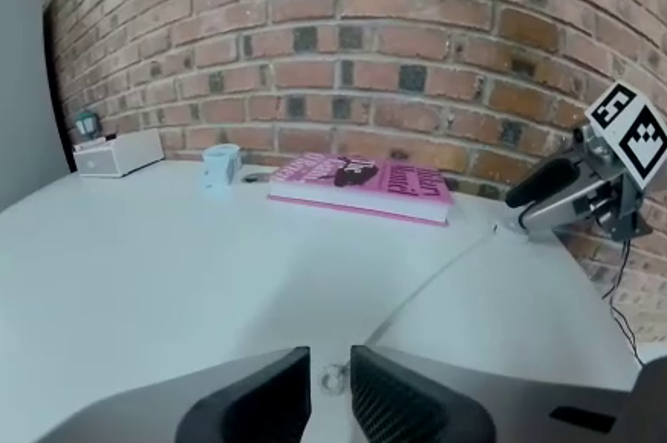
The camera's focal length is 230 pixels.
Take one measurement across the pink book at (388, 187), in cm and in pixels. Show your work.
Actual size: about 22.9 cm
Edges: (279, 171), (450, 197)
Size in pixels = sqrt((450 - 279)^2 + (197 - 171)^2) = 173 px
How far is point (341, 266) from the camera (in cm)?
20.1
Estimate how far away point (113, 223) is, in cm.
25.2
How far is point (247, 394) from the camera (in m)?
0.059
